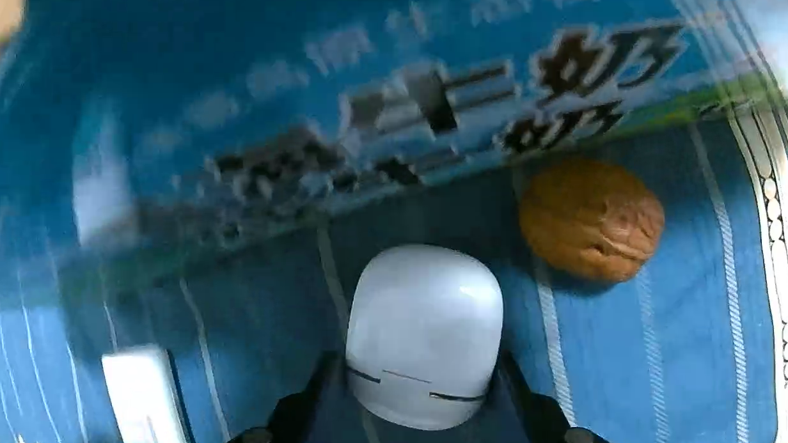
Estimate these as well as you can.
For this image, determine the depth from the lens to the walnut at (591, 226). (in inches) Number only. 3.6
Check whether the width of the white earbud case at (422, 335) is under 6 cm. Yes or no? yes
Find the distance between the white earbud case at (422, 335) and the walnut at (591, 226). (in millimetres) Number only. 50
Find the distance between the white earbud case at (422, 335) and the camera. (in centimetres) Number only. 9.6
